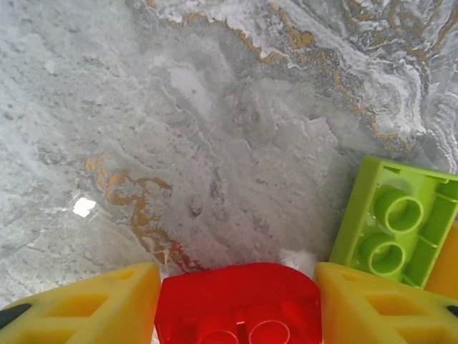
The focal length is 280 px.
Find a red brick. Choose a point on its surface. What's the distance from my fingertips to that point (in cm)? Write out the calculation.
Where the fingertips would meet: at (236, 278), depth: about 9.3 cm
Red brick: at (240, 301), depth: about 7.8 cm
Forward = object depth - fingertip depth = 7.8 - 9.3 = -1.5 cm
Right of the fingertips: about 0.1 cm
Down from the fingertips: about 0.1 cm
Straight-line distance = sqrt(forward^2 + right^2 + down^2) = sqrt((-1.5)^2 + 0.1^2 + 0.1^2) = 1.5 cm
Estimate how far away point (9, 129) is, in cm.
8.2
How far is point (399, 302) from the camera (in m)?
0.07
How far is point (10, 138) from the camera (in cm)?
8.3
